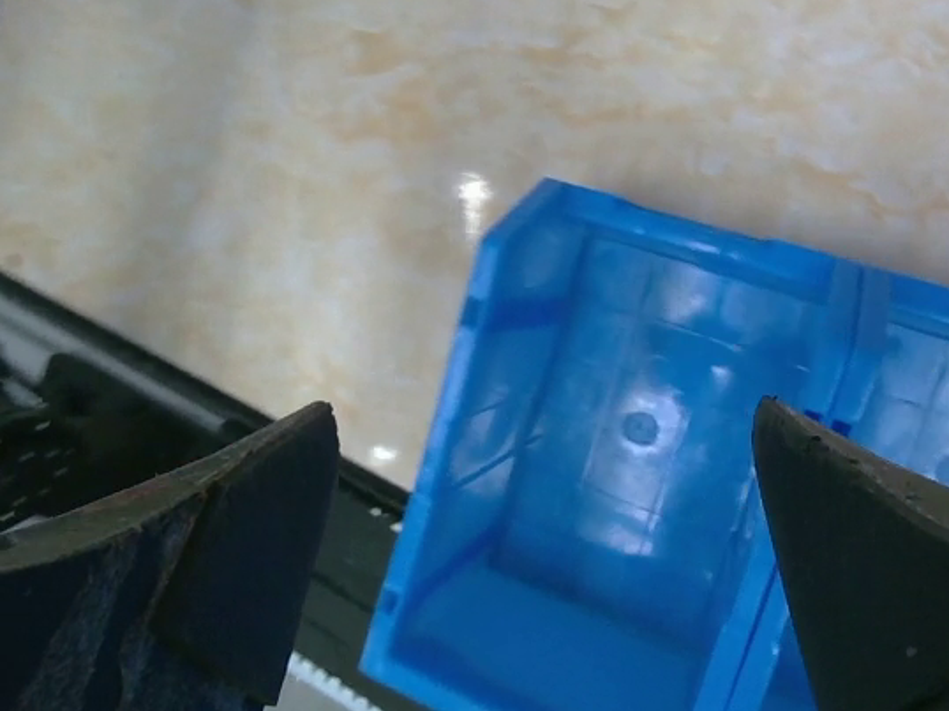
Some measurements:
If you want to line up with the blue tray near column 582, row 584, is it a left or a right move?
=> right
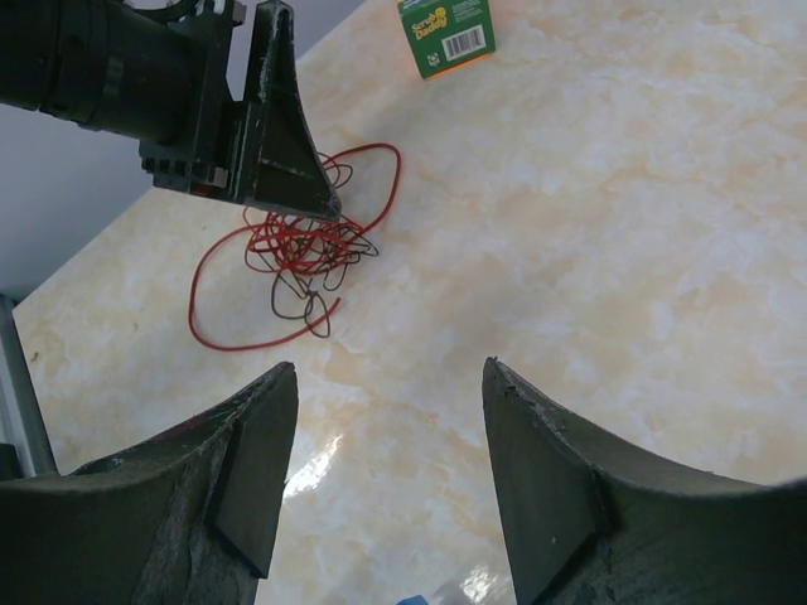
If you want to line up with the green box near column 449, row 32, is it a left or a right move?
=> right
